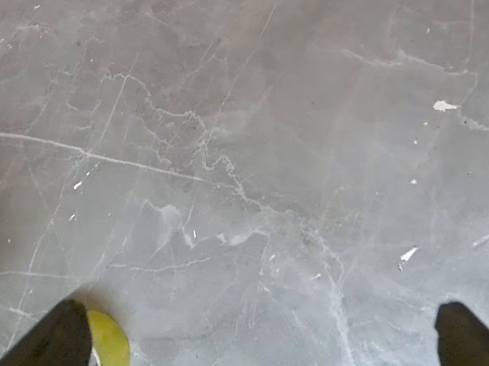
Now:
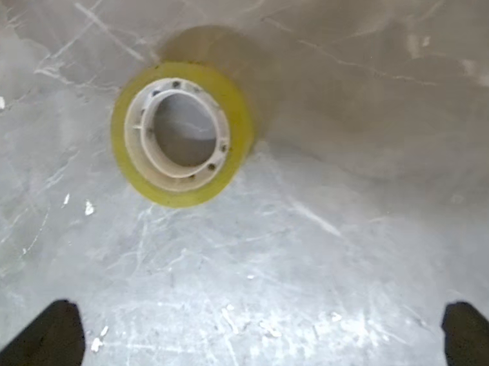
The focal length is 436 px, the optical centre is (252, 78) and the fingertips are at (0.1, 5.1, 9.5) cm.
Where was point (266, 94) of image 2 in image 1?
[125, 312]
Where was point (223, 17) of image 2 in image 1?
[87, 275]
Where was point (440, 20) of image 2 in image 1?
[196, 218]
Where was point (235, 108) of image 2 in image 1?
[108, 330]
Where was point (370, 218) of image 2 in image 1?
[210, 364]
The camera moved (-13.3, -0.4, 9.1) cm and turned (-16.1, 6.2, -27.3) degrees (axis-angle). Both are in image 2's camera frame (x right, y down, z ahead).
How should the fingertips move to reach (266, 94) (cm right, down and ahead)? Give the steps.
Same point in image 1: (125, 312)
Lens distortion: small
Corrected for the turn = (125, 312) rotated by (16.1, -6.2, 27.3) degrees = (23, 94)
Shift in x = 23 - 266 = -243 px
Pixels from centre = 23 - 252 = -229 px
Depth = (focal length * move right - pixels from centre * move ahead) / shift = (436 * (-13.3) - (-229) * 9.1) / (-243) = (-5798.8 - (-2083.9)) / (-243) = -3714.9 / (-243) = 15.3 cm
Right of the camera = (x - centre x) * depth / focal length = (266 - 252) * 15.3 / 436 = 0.5 cm
Down from the camera = (y - centre y) * depth / focal length = (94 - 78) * 15.3 / 436 = 0.6 cm
From the fingertips = (right, down, depth) - fingertips = (0.5, 0.6, 15.3) - (0.1, 5.1, 9.5) = (0.4, -4.5, 5.8) cm
Is that point where the fingertips would close? no
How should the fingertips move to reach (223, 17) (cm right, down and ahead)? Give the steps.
Same point in image 1: (87, 275)
Lens distortion: small
Corrected for the turn = (87, 275) rotated by (16.1, -6.2, 27.3) degrees = (-2, 47)
Shift in x = -2 - 223 = -225 px
Pixels from centre = -2 - 252 = -254 px
Depth = (focal length * move right - pixels from centre * move ahead) / shift = (436 * (-13.3) - (-254) * 9.1) / (-225) = (-5798.8 - (-2311.4)) / (-225) = -3487.4 / (-225) = 15.5 cm
Right of the camera ~ -1.0 cm
Down from the camera ~ -2.0 cm
From the fingertips = (right, down, depth) - fingertips = (-1.0, -2.0, 15.5) - (0.1, 5.1, 9.5) = (-1.1, -7.1, 6.0) cm
Is that point where the fingertips would close? no
